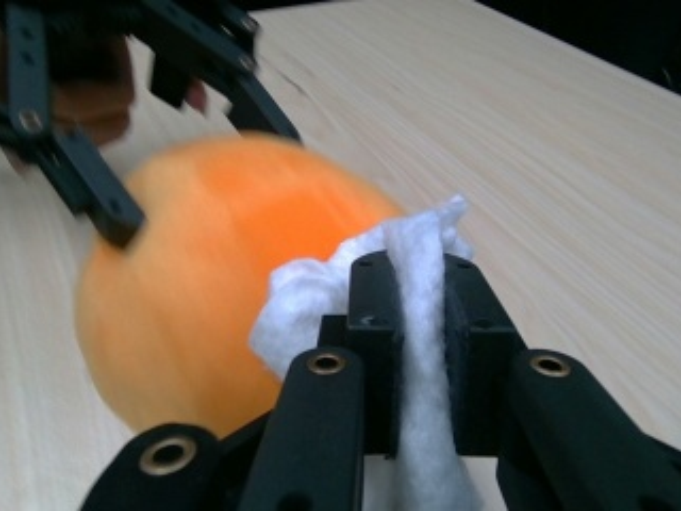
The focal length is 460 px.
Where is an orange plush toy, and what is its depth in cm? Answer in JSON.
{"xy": [252, 207], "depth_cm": 12.2}
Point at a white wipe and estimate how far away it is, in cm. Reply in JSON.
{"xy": [418, 484], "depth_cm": 7.3}
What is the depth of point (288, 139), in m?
0.187
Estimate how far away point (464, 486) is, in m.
0.075
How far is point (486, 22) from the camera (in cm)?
56.9
